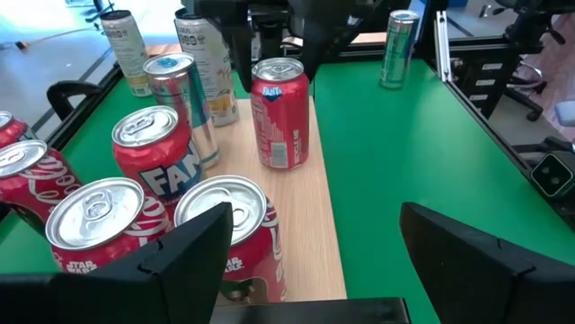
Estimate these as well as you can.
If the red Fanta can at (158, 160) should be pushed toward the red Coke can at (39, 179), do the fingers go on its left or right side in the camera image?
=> right
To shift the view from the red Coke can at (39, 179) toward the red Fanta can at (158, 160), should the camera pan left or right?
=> right
